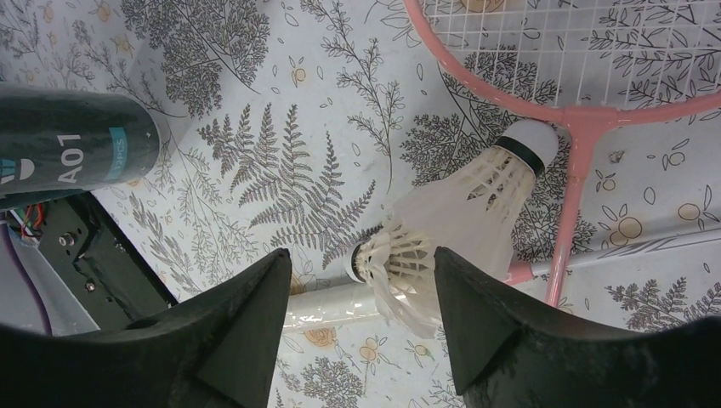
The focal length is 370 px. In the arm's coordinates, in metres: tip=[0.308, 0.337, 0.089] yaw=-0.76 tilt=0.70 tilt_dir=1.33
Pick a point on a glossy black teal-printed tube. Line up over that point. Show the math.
Glossy black teal-printed tube: at (78, 136)
Going straight down, the gripper lands at: (379, 237)
Error right in the image: about -0.182 m
Error up in the image: about 0.042 m
Image right, in the arm's axes = (cos(yaw), sin(yaw)) = (cos(-0.76), sin(-0.76)) = (0.725, -0.689)
Image up, in the arm's axes = (-sin(yaw), cos(yaw)) = (0.689, 0.725)
Move = error right * image right + error up * image up = -0.182 * (0.725, -0.689) + 0.042 * (0.689, 0.725) = (-0.103, 0.156) m
New position = tip + move = (0.308, 0.337) + (-0.103, 0.156) = (0.205, 0.493) m
Distance to move = sqrt((-0.103)^2 + 0.156^2) = 0.187 m
Lined up already (within 0.02 m)? 0.187 >= 0.02, so no
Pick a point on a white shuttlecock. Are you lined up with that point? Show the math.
White shuttlecock: at (457, 214)
Going straight down, the gripper lands at: (379, 237)
Error right in the image: about 0.031 m
Error up in the image: about 0.011 m
Image right, in the arm's axes = (cos(yaw), sin(yaw)) = (cos(-0.76), sin(-0.76)) = (0.725, -0.689)
Image up, in the arm's axes = (-sin(yaw), cos(yaw)) = (0.689, 0.725)
Move = error right * image right + error up * image up = 0.031 * (0.725, -0.689) + 0.011 * (0.689, 0.725) = (0.030, -0.013) m
New position = tip + move = (0.308, 0.337) + (0.030, -0.013) = (0.338, 0.324) m
Distance to move = sqrt(0.030^2 + (-0.013)^2) = 0.033 m
Lined up (within 0.02 m)? 0.033 >= 0.02, so no
